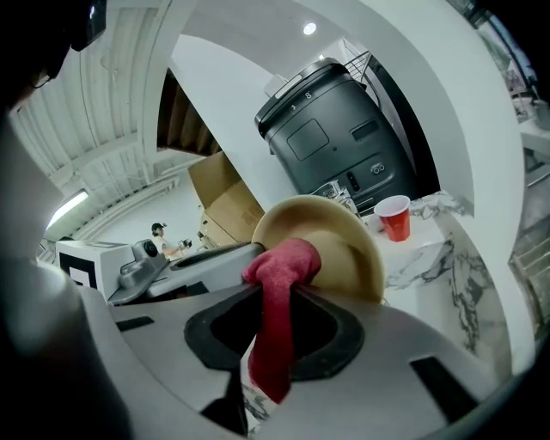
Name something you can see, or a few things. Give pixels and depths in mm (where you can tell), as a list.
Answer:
- crumpled red cloth (278,261): 101 mm
- red plastic cup (394,216): 187 mm
- brown cardboard box (228,202): 838 mm
- tan round bowl (344,246)

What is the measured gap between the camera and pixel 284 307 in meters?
0.088

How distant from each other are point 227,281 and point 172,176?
3428 millimetres

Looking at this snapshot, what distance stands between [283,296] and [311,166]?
1.828 ft

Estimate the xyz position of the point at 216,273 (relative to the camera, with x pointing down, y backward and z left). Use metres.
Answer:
(0.042, -0.090, 0.046)

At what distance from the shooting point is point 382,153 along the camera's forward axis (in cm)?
39.1

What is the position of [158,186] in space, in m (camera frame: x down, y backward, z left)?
(-0.723, -2.191, 2.569)

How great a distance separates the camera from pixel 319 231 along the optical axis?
10.8 centimetres

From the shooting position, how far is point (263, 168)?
779 millimetres

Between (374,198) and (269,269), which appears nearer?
(269,269)

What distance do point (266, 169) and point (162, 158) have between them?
91.80 inches

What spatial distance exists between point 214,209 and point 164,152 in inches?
81.80

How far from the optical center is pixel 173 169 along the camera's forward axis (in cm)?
219.5

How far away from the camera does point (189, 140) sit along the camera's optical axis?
1.774 m

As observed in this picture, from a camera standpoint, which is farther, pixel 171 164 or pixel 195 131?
pixel 171 164

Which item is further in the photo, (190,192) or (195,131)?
(190,192)

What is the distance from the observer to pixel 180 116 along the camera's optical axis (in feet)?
4.218

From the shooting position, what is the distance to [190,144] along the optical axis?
1.878m
